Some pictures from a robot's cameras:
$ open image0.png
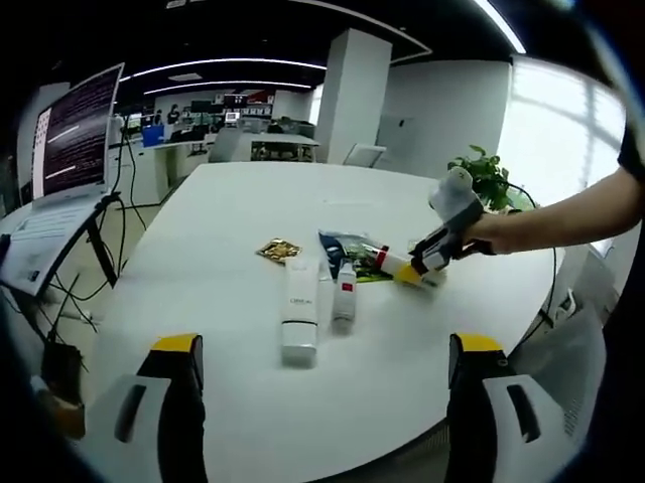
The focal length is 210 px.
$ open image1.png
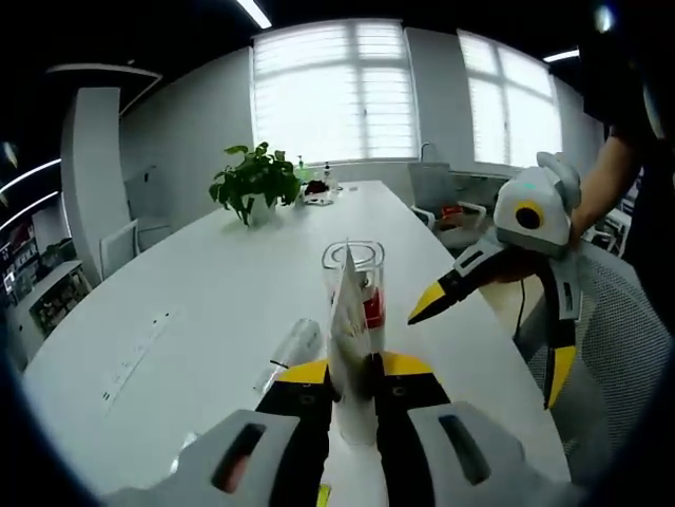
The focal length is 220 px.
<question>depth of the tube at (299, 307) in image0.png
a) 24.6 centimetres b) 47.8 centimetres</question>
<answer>a</answer>
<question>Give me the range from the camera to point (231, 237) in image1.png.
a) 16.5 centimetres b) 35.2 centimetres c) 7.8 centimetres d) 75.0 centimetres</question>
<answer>d</answer>
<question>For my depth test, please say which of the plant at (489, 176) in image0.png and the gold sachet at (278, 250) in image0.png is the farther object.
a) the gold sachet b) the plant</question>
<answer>b</answer>
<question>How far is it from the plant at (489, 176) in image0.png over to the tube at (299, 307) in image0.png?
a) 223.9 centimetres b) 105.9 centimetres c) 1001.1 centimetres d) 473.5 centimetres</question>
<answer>b</answer>
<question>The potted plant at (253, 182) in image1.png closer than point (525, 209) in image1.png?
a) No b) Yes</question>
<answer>a</answer>
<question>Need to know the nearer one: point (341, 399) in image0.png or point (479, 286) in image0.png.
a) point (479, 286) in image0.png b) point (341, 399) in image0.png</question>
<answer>b</answer>
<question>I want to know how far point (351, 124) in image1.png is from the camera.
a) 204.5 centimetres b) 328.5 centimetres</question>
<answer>a</answer>
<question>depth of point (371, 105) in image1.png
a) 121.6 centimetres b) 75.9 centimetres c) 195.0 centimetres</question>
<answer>c</answer>
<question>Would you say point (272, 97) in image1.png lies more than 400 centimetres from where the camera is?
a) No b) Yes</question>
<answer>a</answer>
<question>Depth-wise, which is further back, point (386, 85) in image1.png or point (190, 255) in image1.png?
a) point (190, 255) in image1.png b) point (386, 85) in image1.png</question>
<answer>b</answer>
